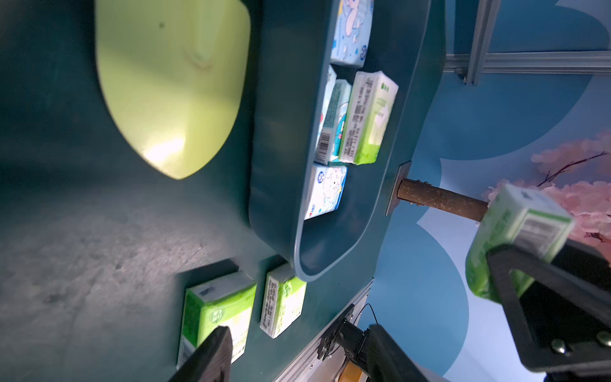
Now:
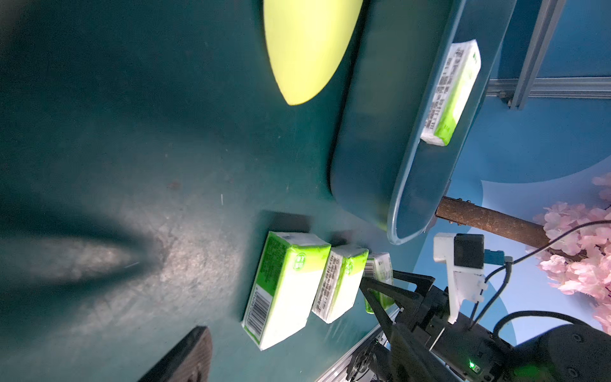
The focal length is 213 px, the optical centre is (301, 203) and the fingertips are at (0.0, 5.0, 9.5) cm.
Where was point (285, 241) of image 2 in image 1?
[199, 300]
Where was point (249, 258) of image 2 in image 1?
[171, 316]
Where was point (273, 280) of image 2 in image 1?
[194, 334]
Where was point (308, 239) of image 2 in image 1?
[231, 284]
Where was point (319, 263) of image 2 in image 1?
[243, 304]
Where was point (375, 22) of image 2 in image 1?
[265, 78]
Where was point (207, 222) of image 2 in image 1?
[107, 310]
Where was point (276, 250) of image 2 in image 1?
[193, 308]
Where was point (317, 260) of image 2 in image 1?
[240, 304]
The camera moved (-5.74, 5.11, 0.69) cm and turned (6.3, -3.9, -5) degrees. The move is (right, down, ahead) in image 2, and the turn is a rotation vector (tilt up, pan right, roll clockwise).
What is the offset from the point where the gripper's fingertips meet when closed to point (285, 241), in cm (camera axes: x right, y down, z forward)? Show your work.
In image 1: (199, 300)
Lens distortion: small
Corrected for the turn = (199, 300) rotated by (-6.3, 3.9, 5) degrees = (202, 317)
Shift in x = 202 - 285 = -83 px
Pixels from centre = 202 - 301 = -99 px
Depth = (focal length × move right - pixels from centre × move ahead) / shift = (213 × (-5.74) - (-99) × 0.69) / (-83) = (-1222.62 - (-68.31)) / (-83) = -1154.31 / (-83) = 13.9 cm
Right of the camera ≈ -1.0 cm
Down from the camera ≈ 2.3 cm
From the fingertips = (right, down, depth) - fingertips = (-1.0, 2.3, 13.9) - (0.0, 5.0, 9.5) = (-1.0, -2.7, 4.4) cm
Would closing now pinch that exact spot? no
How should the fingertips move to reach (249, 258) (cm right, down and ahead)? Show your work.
In image 1: (171, 316)
Lens distortion: small
Corrected for the turn = (171, 316) rotated by (-6.3, 3.9, 5) degrees = (172, 331)
Shift in x = 172 - 249 = -77 px
Pixels from centre = 172 - 301 = -129 px
Depth = (focal length × move right - pixels from centre × move ahead) / shift = (213 × (-5.74) - (-129) × 0.69) / (-77) = (-1222.62 - (-89.01)) / (-77) = -1133.61 / (-77) = 14.7 cm
Right of the camera ≈ -3.6 cm
Down from the camera ≈ 3.5 cm
From the fingertips = (right, down, depth) - fingertips = (-3.6, 3.5, 14.7) - (0.0, 5.0, 9.5) = (-3.6, -1.5, 5.2) cm
Would closing now pinch that exact spot? no
